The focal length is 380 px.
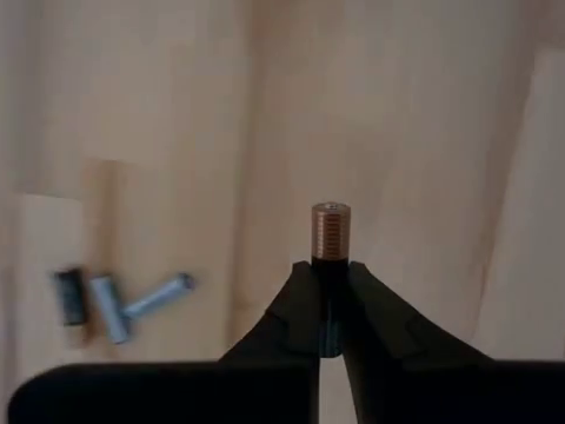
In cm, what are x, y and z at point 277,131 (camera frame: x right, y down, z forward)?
(-0.3, -4.1, 19.6)

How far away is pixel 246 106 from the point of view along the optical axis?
0.646 ft

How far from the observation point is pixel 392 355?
0.06m

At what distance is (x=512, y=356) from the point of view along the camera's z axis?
0.20 meters

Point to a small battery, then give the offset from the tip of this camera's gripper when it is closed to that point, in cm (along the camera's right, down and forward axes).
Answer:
(330,230), offset (-0.1, -1.5, -1.0)

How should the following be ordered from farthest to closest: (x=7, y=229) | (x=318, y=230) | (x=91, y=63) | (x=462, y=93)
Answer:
(x=7, y=229)
(x=91, y=63)
(x=462, y=93)
(x=318, y=230)

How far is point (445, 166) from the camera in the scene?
187 mm

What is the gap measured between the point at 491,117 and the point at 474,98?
1.2 cm

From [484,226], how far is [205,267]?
0.15 metres

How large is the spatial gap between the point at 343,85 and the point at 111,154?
0.13 m

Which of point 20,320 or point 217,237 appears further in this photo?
point 20,320

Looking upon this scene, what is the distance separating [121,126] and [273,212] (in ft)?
0.31

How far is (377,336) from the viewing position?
0.07 metres

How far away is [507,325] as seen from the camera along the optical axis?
19.5cm

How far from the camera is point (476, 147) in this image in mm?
183

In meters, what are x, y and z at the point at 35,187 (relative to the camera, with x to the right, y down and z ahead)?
(-0.143, -0.014, 0.223)

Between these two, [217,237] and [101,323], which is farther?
[101,323]

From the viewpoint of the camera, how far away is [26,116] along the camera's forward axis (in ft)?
0.71
